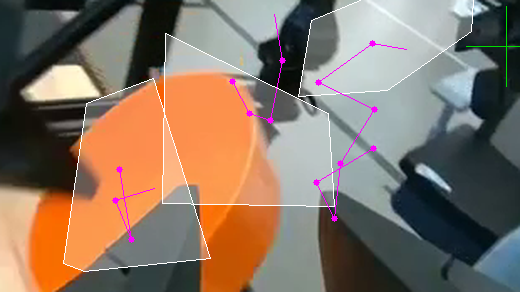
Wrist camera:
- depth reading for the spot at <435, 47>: 3.87 m
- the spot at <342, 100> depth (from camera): 2.78 m
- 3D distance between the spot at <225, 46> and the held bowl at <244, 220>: 2.72 m
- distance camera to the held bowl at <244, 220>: 0.21 m
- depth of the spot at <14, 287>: 0.46 m
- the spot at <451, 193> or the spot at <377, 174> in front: The spot at <451, 193>
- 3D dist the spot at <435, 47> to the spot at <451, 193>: 2.80 m
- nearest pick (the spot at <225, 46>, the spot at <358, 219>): The spot at <358, 219>
